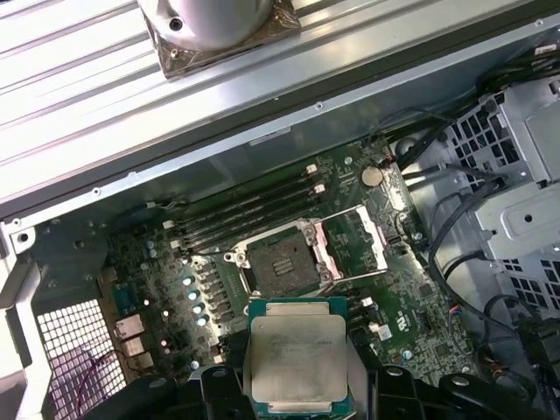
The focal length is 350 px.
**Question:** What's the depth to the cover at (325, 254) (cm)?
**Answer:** 33.1cm

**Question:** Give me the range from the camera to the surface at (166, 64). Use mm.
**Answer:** 374mm

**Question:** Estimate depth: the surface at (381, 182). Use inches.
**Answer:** 13.6in

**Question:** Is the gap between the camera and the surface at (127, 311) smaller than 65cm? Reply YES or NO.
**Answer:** YES

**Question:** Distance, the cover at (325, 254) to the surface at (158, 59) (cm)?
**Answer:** 27.4cm

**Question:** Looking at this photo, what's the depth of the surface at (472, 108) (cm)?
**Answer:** 30.4cm

